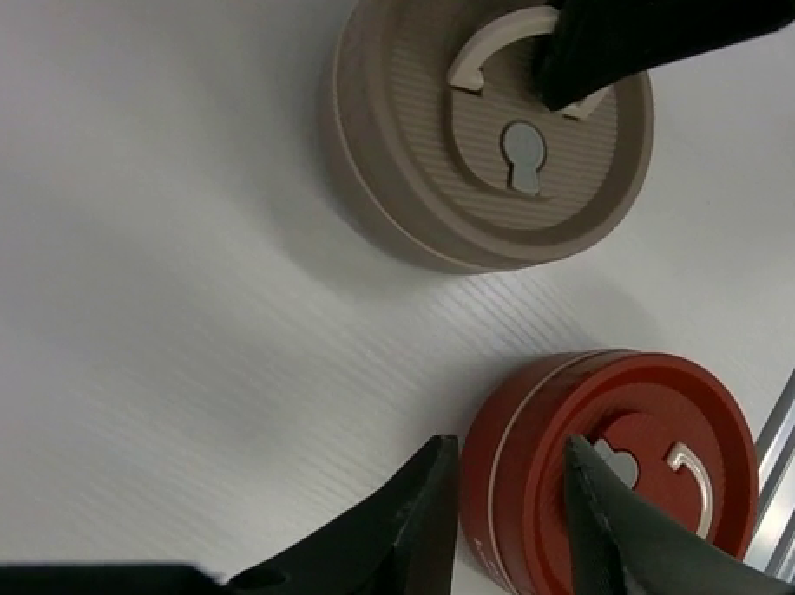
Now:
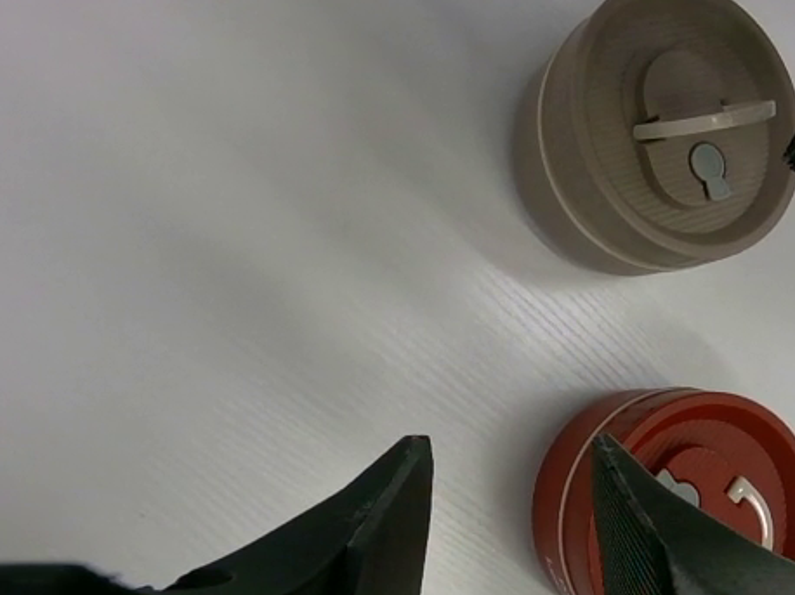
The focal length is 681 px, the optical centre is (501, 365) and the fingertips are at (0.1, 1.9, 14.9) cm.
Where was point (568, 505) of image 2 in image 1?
[498, 483]
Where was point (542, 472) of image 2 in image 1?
[467, 447]
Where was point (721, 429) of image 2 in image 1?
[657, 392]
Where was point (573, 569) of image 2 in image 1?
[506, 552]
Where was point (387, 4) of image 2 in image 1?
out of view
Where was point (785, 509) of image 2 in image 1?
[723, 472]
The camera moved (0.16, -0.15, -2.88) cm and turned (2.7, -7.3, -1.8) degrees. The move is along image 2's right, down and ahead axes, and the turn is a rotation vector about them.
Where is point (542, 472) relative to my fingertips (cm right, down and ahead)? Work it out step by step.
Match in image 1: (467, 447)
Lens distortion: small
Corrected for the turn = (467, 447) rotated by (-2.7, 7.3, 1.8) degrees = (551, 480)
Parallax in x = 551 - 542 = 9 px, too small to triangulate
Depth by eye ≈ 30.5 cm
Right of the camera = (x - centre x) × depth / focal length = (542 - 501) × 30.5 / 681 = 1.8 cm
Down from the camera = (y - centre y) × depth / focal length = (472 - 365) × 30.5 / 681 = 4.8 cm
Offset = (right, down, depth) - fingertips = (1.8, 4.8, 30.5) - (0.1, 1.9, 14.9) = (1.7, 2.9, 15.6) cm
If I closed now, would that point be between the fingertips? no
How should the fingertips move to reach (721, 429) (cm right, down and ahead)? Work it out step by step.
Match in image 1: (657, 392)
Lens distortion: small
Corrected for the turn = (657, 392) rotated by (-2.7, 7.3, 1.8) degrees = (751, 432)
Parallax in x = 751 - 721 = 30 px
Pixels from centre = 751 - 501 = 250 px
Depth = (focal length × move right - pixels from centre × move ahead) / parallax = (681 × 0.16 - 250 × (-2.88)) / 30 = (108.96 - (-720)) / 30 = 828.96 / 30 = 27.6 cm
Right of the camera = (x - centre x) × depth / focal length = (721 - 501) × 27.6 / 681 = 8.9 cm
Down from the camera = (y - centre y) × depth / focal length = (429 - 365) × 27.6 / 681 = 2.6 cm
Offset = (right, down, depth) - fingertips = (8.9, 2.6, 27.6) - (0.1, 1.9, 14.9) = (8.8, 0.7, 12.7) cm
If I closed now, would that point be between the fingertips? no
